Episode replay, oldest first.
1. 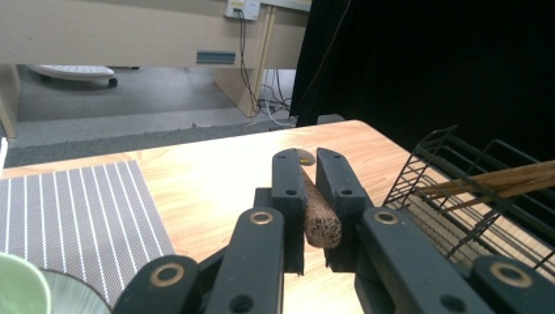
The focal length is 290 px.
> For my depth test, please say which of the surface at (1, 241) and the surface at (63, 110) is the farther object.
The surface at (63, 110) is more distant.
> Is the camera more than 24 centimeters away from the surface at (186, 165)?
yes
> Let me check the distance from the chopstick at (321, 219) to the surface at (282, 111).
It's about 195.6 centimeters.
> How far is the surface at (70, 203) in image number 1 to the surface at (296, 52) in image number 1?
About 162.5 centimeters, straight-line.
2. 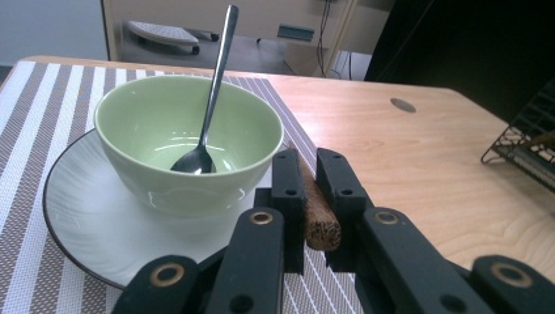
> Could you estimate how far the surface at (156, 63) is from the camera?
164.5 centimeters.
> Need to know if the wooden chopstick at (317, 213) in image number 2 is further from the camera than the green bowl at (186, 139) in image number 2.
no
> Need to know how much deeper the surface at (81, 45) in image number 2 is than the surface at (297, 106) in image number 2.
It's 80.9 centimeters farther away.
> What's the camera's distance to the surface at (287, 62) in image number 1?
174.4 centimeters from the camera.
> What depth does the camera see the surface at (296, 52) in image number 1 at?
Close to 173.6 centimeters.
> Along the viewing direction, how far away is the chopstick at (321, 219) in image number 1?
Estimated at 7.7 centimeters.
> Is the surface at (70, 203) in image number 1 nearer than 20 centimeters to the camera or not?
no
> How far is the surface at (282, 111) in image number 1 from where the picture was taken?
200.5 centimeters, roughly.
